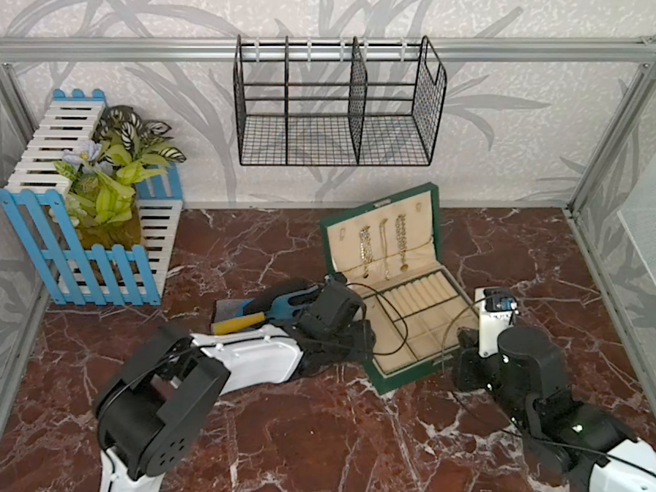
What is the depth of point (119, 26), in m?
0.949
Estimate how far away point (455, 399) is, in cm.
93.8
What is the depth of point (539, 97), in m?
1.071
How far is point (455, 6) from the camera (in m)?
0.930
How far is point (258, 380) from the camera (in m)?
0.650
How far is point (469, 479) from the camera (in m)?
0.850
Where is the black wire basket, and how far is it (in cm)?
(299, 102), 107.5 cm
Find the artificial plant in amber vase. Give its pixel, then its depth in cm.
(105, 176), 89.9 cm
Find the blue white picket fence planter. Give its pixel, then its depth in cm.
(35, 203), 86.7 cm
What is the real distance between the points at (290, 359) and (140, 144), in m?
0.535
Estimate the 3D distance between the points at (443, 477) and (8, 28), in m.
1.057
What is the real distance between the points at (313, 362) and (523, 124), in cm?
72.4
